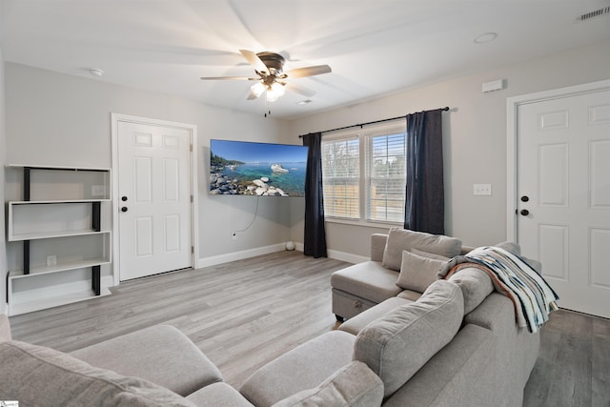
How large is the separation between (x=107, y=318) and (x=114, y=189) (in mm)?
1670

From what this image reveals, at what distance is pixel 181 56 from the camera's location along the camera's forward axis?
113 inches

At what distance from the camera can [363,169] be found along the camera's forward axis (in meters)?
4.52

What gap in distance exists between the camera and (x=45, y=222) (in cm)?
321

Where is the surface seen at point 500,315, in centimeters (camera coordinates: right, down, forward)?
(86, 49, 124)

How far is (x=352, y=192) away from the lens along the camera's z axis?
4691 millimetres

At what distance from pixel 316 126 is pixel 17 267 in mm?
4423

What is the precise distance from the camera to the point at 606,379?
1836 millimetres

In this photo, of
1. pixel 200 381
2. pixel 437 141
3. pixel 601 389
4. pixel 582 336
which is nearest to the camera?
pixel 200 381

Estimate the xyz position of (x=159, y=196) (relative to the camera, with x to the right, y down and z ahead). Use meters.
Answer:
(-2.09, -0.10, 4.09)

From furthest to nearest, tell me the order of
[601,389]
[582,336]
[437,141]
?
[437,141] > [582,336] > [601,389]

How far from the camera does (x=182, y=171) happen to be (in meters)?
4.29

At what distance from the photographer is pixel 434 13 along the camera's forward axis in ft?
7.26

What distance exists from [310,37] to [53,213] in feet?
11.2

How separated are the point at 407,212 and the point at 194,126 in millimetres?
3386

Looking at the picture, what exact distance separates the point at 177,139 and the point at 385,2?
10.9ft

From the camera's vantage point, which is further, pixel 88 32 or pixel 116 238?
pixel 116 238

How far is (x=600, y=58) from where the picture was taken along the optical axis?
2.64 metres

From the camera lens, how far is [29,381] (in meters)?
0.61

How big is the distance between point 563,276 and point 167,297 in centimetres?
424

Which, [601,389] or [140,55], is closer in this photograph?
[601,389]

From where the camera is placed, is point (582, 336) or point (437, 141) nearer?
point (582, 336)

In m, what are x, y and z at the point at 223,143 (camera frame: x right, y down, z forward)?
(-1.22, -0.90, 4.26)
